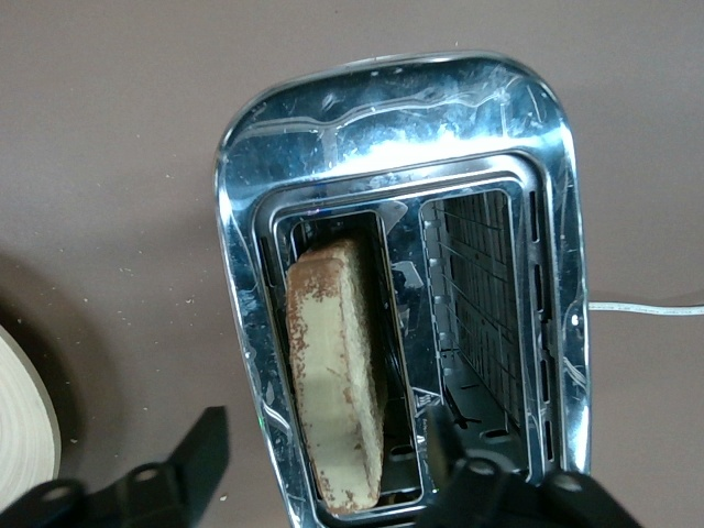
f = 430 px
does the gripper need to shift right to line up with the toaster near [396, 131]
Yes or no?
Yes.
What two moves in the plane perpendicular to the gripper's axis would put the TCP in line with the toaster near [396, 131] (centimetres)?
2.7 right; 11.0 up
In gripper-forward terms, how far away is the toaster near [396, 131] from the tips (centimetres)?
1.1
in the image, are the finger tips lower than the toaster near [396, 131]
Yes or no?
Yes.
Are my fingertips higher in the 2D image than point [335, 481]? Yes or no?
Yes.
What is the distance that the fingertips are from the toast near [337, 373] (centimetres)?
3.5
